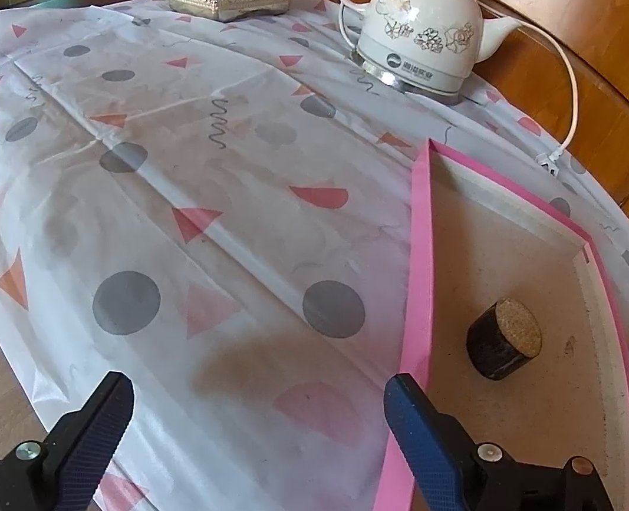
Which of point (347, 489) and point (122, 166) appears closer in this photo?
point (347, 489)

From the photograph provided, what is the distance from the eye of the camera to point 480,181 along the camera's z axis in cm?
25.7

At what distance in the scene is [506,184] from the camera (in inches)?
10.07

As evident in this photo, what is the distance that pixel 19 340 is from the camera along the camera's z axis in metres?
0.130

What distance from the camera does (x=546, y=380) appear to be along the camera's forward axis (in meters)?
0.177

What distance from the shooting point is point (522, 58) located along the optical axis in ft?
1.314

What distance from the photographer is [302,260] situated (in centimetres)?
17.9

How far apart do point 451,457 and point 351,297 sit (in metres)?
0.105

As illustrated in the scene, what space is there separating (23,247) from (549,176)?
1.436 feet

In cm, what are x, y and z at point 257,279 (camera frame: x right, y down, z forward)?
(-2.6, 1.1, 16.3)

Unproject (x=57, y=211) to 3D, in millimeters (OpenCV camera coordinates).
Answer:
(-133, -25, 154)

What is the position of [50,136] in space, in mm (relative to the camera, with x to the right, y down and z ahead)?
(-173, -85, 186)

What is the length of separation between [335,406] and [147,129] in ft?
0.670

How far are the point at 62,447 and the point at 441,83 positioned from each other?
46.0 centimetres

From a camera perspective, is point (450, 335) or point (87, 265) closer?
point (87, 265)

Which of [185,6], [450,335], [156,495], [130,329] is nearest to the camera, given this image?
[156,495]

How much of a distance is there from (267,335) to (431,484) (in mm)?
91

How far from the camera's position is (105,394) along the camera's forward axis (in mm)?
84

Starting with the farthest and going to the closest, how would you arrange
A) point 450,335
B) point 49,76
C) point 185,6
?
point 185,6
point 49,76
point 450,335

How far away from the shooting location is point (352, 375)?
0.147m

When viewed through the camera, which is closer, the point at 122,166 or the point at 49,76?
the point at 122,166

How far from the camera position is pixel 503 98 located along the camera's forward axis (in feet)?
1.447

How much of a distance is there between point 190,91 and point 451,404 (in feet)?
0.932
